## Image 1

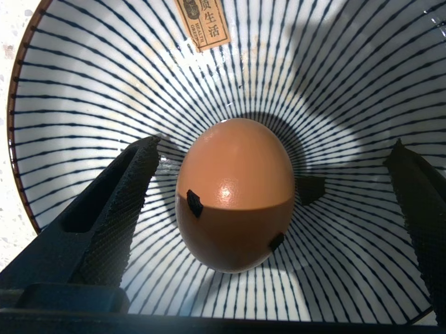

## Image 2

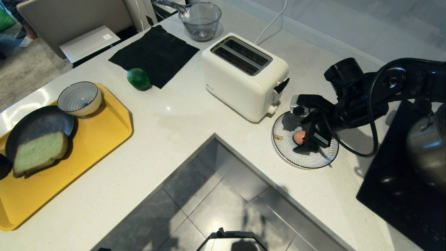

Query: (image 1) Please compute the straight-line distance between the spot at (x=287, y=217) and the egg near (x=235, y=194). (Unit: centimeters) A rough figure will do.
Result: Close to 2 centimetres.
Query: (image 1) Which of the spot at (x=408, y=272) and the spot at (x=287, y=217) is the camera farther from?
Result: The spot at (x=408, y=272), it's more distant.
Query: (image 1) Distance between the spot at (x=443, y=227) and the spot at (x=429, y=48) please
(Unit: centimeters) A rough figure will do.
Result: 6 centimetres or so.
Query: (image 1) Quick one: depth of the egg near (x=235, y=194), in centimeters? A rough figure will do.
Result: Its depth is about 9 centimetres.
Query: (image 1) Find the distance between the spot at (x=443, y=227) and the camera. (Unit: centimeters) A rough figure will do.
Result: It's 8 centimetres away.
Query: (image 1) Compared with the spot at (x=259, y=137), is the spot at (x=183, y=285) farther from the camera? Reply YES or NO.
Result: YES
